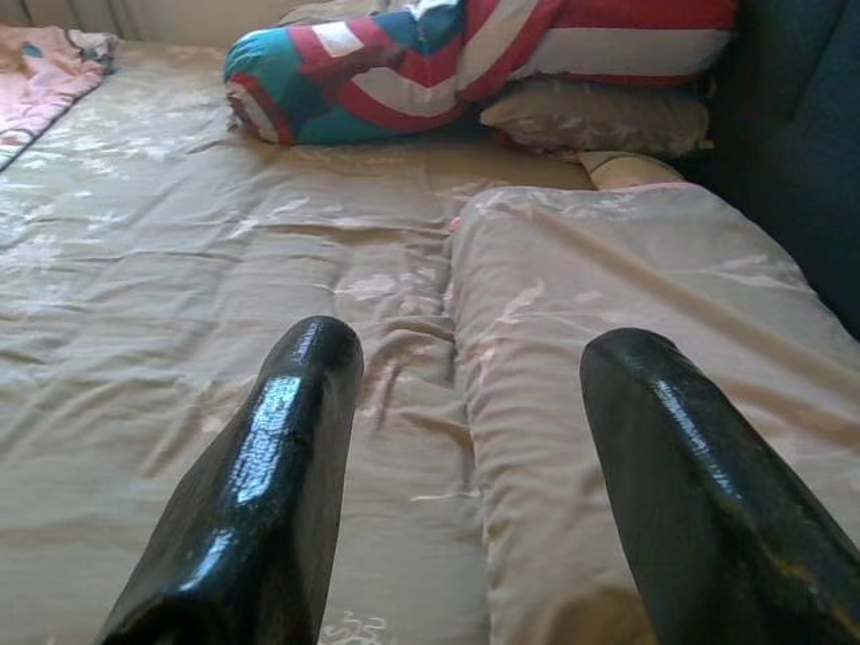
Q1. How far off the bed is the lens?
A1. 17.3 inches

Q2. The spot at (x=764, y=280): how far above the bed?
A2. 5.1 inches

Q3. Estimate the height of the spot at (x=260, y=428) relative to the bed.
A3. 15.2 inches

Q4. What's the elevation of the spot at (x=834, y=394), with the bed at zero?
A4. 5.5 inches

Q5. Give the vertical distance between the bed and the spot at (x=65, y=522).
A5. 0.0 inches

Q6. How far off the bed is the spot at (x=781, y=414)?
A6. 5.3 inches

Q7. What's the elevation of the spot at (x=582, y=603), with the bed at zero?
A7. 4.6 inches

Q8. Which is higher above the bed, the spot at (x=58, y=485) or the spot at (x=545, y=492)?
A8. the spot at (x=545, y=492)

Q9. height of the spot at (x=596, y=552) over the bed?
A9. 5.0 inches

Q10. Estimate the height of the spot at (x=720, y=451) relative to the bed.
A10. 15.3 inches

